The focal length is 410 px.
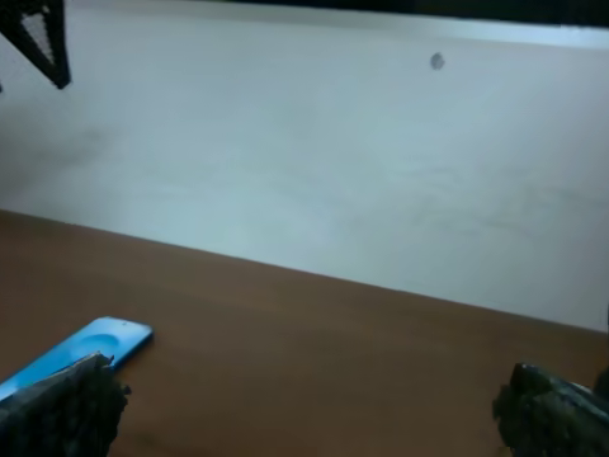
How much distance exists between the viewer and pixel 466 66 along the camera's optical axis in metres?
0.529

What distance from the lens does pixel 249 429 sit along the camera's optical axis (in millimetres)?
353

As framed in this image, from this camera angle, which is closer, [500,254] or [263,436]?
[263,436]

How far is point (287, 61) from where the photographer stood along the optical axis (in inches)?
23.09

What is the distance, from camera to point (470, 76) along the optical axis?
53.2 cm

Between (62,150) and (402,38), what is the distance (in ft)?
1.968

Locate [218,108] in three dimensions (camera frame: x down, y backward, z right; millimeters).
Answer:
(-184, -634, -131)

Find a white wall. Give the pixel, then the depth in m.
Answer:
(330, 151), 0.609 m

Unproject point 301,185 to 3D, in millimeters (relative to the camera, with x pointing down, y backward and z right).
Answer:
(-66, -637, -4)

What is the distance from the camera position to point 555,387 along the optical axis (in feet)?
0.249

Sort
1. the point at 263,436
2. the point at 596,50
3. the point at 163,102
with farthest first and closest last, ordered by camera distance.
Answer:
the point at 163,102
the point at 596,50
the point at 263,436

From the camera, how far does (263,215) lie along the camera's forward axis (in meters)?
0.667

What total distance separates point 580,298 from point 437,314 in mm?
208

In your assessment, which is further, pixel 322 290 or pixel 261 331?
pixel 322 290

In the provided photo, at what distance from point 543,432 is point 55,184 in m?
0.852

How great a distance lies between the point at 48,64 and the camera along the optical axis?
0.349 m

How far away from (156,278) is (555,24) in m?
0.622

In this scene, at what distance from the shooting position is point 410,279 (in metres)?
0.635
